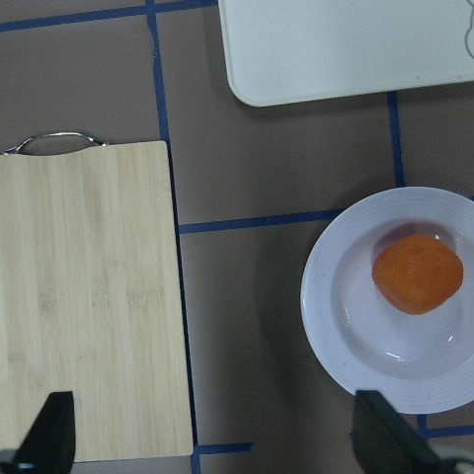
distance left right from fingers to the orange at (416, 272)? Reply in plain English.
I need to move sideways to line up with the orange at (416, 272), and the move is 8.0 inches right.
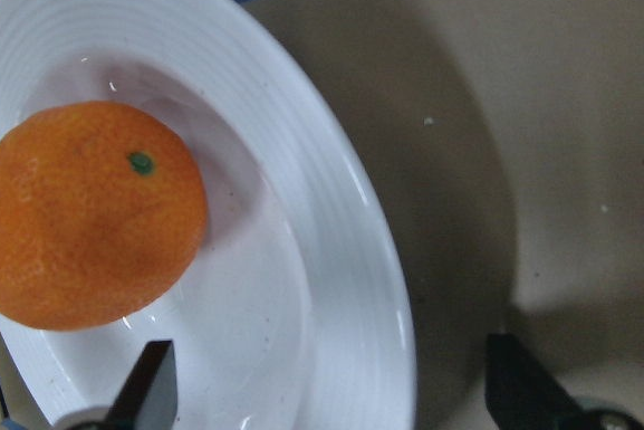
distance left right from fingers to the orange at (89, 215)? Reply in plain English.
I need to move sideways to line up with the orange at (89, 215), and the move is 2.6 inches left.
